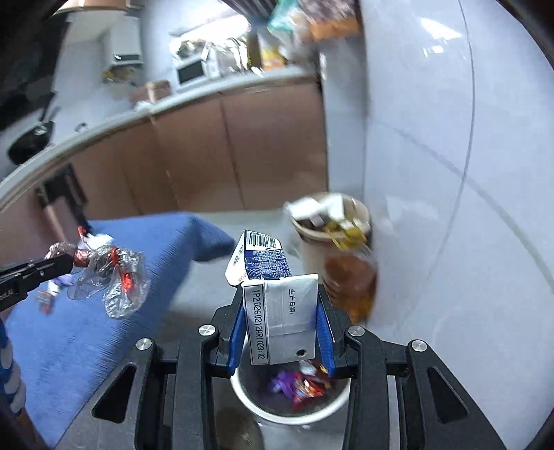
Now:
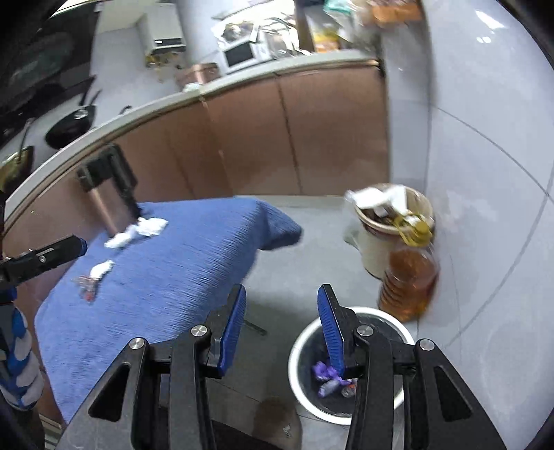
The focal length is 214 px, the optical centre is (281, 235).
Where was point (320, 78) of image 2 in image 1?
[262, 95]
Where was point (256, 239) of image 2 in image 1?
[190, 252]
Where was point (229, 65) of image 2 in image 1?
[181, 82]
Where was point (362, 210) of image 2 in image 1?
[297, 220]
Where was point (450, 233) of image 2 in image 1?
[387, 236]
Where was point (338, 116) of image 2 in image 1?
[278, 131]
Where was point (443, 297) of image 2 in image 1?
[383, 297]
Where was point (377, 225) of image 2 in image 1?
[312, 233]
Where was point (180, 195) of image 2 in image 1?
[129, 214]
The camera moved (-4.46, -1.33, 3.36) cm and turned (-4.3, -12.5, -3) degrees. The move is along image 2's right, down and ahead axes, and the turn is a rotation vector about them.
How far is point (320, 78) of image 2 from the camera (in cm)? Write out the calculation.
Match in image 1: (262, 95)
Lens distortion: too large to triangulate
Estimated depth ≈ 69.1 cm
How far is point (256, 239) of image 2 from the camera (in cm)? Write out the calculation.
Match in image 1: (190, 252)
Lens distortion: too large to triangulate
Estimated depth ≈ 40.1 cm
